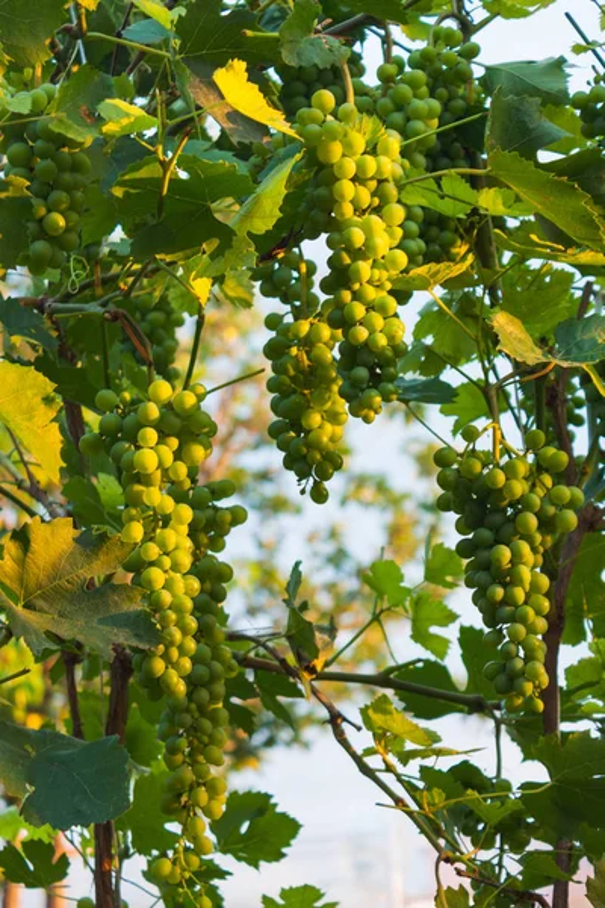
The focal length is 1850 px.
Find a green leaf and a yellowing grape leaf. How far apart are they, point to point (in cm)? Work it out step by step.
Green leaf: pixel (179, 203), depth ≈ 112.9 cm
Yellowing grape leaf: pixel (248, 97), depth ≈ 107.5 cm
Offset in the image plane ≈ 7.0 cm
Depth offset = 112.9 - 107.5 = 5.4 cm
Straight-line distance = √(offset in the image plane² + depth offset²) = √(7.0² + 5.4²) = 8.8 cm
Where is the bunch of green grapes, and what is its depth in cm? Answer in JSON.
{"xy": [176, 597], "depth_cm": 112.7}
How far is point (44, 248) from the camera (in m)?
1.200
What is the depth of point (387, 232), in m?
1.133
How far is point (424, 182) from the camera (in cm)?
117.6
